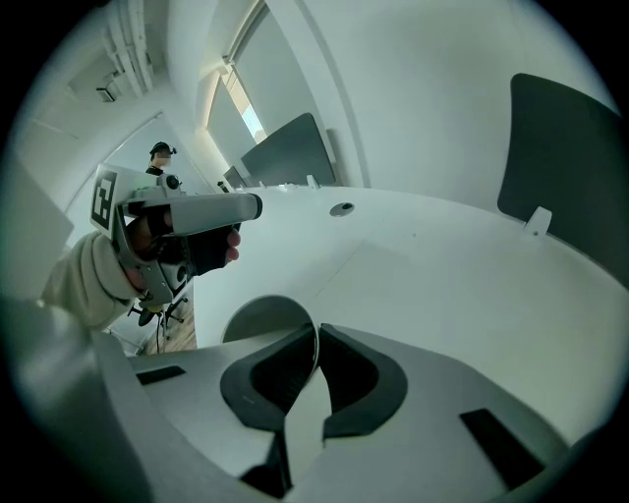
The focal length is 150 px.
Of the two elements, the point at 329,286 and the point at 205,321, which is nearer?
the point at 329,286

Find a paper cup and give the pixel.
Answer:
(255,320)

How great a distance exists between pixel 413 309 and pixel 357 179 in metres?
0.473

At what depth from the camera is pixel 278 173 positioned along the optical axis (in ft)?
2.244

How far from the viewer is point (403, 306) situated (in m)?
0.179

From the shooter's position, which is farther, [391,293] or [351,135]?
[351,135]

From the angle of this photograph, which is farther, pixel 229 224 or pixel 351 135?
pixel 351 135

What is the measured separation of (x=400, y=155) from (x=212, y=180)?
2377mm

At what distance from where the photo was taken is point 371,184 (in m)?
0.489

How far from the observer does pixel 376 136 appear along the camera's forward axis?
1.149 ft

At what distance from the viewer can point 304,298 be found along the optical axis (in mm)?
249

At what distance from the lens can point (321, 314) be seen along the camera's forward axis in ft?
0.712

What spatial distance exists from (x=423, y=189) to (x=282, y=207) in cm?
49.4

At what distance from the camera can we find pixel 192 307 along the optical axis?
1.598 meters

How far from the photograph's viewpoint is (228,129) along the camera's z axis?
1.078 meters

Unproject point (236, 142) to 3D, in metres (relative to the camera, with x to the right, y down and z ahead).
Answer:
(-0.818, -1.121, 1.180)

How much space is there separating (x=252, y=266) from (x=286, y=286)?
0.489ft

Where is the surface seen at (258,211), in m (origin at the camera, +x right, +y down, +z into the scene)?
(-0.057, -0.042, 0.137)
